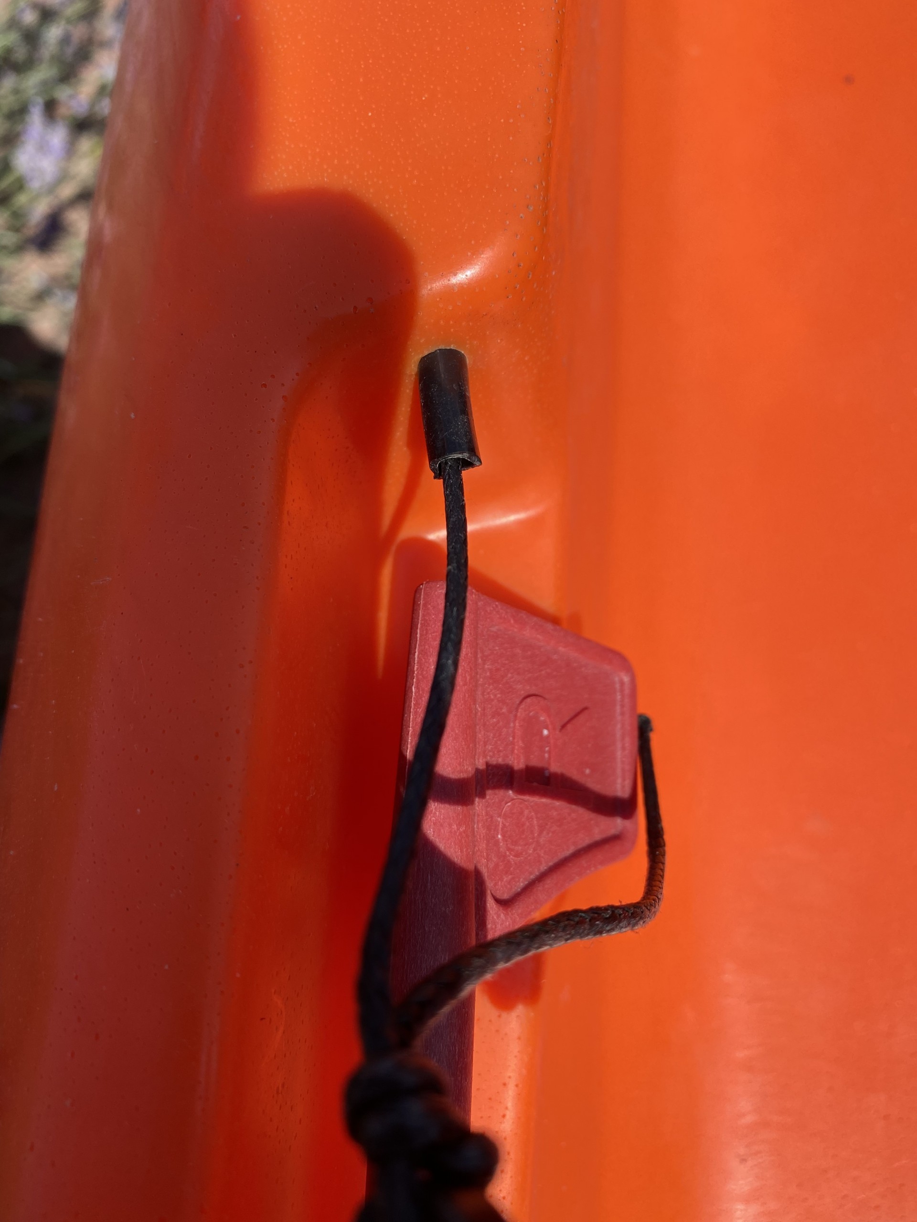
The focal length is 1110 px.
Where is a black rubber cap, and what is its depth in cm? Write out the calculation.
Pixel: (446, 409)
Edge pixels: (439, 348), (442, 477)
Apparent size = √((442 − 439)² + (477 − 348)²) = 129 px
Physical size ≈ 2.2 cm
Depth = focal length × physical size ÷ apparent size = 1110 × 2.2 ÷ 129 = 18.9 cm
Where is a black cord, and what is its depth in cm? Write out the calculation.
Pixel: (416, 781)
Edge pixels: (367, 1055), (460, 463)
Apparent size = √((460 − 367)² + (1055 − 463)²) = 599 px
Physical size ≈ 7.7 cm
Depth = focal length × physical size ÷ apparent size = 1110 × 7.7 ÷ 599 = 14.3 cm
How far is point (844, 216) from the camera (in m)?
0.268
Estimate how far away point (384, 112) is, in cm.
19.1
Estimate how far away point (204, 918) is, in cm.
16.8
